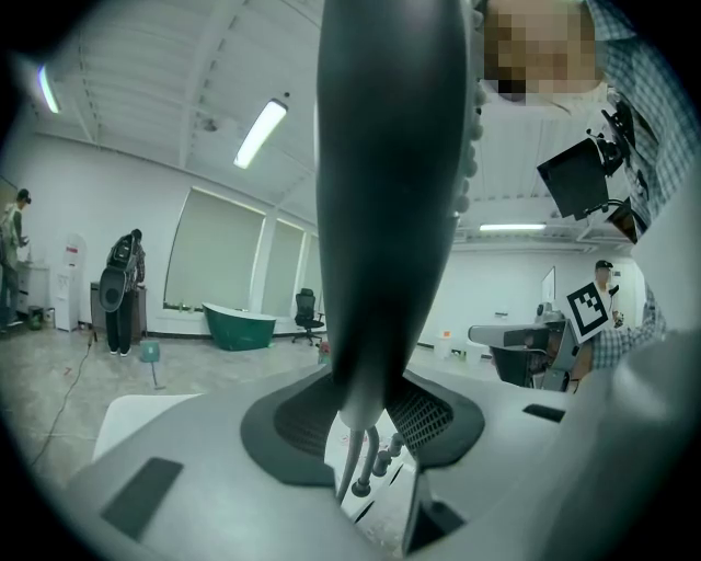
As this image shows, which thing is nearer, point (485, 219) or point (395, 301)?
point (395, 301)

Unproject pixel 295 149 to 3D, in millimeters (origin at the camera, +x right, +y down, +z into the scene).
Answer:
(-847, -1901, 1964)

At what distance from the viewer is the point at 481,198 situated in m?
2.398

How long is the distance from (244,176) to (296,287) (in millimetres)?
2695

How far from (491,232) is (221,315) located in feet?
19.092

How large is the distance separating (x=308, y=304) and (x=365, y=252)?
13.185 feet

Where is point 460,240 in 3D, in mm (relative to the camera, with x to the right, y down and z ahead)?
(2542, -940, 3476)

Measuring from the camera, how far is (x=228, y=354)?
211.3 cm

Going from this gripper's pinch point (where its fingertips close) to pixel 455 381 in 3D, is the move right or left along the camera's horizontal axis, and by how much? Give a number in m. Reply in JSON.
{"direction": "right", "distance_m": 1.555}

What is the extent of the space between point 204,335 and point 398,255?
3.747 meters

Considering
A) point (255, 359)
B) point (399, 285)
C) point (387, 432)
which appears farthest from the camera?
point (255, 359)

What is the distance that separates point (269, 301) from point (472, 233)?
518.8 centimetres

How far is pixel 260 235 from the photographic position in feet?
10.810

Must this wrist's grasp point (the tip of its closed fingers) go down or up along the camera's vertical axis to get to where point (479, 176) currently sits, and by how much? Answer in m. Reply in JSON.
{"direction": "up", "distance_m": 1.638}

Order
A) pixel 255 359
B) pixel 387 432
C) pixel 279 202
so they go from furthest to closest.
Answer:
pixel 279 202 → pixel 255 359 → pixel 387 432

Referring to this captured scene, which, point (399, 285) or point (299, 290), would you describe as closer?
point (399, 285)

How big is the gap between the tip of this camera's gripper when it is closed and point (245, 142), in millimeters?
2404

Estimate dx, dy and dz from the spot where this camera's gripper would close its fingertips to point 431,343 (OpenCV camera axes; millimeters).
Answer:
(2093, 1672, 3975)

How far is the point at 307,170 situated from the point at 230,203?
175.4 centimetres

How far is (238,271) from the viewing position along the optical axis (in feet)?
9.787

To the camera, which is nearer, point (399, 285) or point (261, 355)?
point (399, 285)

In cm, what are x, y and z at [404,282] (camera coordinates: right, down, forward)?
(2.2, 0.1, 6.9)

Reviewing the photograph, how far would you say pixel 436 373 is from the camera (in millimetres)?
2388

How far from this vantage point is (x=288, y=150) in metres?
1.980

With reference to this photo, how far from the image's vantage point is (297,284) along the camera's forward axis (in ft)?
13.169

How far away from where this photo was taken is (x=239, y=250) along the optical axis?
9.756ft

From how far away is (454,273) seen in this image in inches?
155.23
